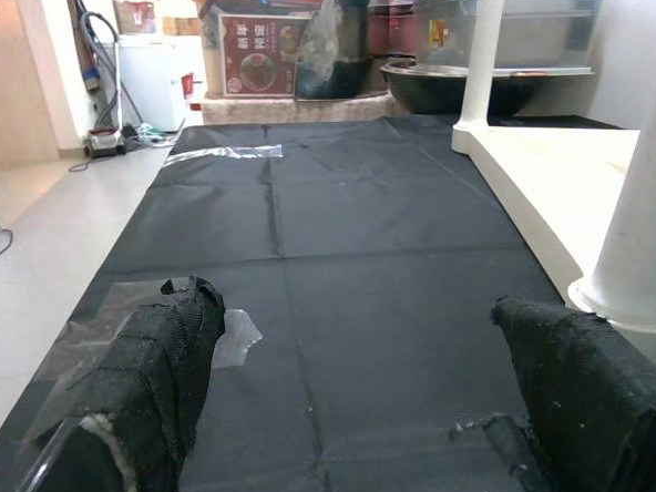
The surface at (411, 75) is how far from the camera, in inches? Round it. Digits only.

29

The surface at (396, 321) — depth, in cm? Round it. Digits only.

25

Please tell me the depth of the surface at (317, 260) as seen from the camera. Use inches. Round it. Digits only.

12

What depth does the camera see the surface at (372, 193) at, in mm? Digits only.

430

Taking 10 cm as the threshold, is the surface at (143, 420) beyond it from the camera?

no

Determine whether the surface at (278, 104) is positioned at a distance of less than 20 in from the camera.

no

